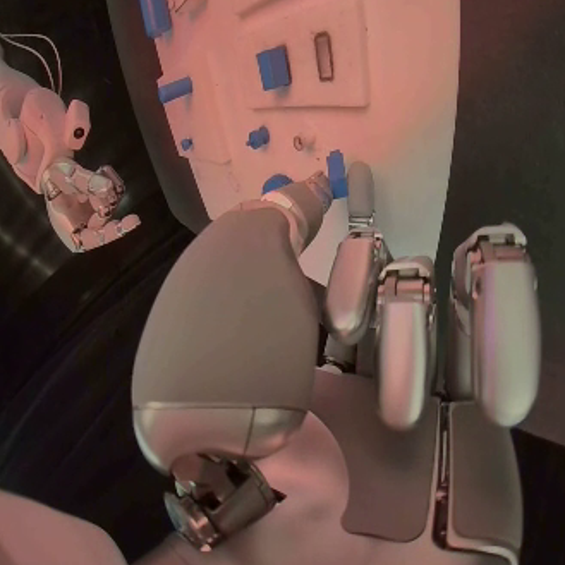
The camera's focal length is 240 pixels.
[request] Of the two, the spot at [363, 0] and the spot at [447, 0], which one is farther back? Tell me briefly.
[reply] It's the spot at [363, 0].
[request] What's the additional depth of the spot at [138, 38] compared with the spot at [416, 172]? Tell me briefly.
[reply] The spot at [138, 38] is 16.1 centimetres farther back.
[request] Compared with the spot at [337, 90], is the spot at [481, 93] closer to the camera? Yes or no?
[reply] yes
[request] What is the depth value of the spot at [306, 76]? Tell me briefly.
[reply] Its depth is about 12.9 centimetres.
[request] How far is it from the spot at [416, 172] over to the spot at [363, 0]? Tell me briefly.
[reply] About 9.0 centimetres.
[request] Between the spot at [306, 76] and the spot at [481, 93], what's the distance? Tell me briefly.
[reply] Roughly 11.0 centimetres in a straight line.
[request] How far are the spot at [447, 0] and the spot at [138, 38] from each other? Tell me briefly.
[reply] Best guess: 48.0 centimetres.
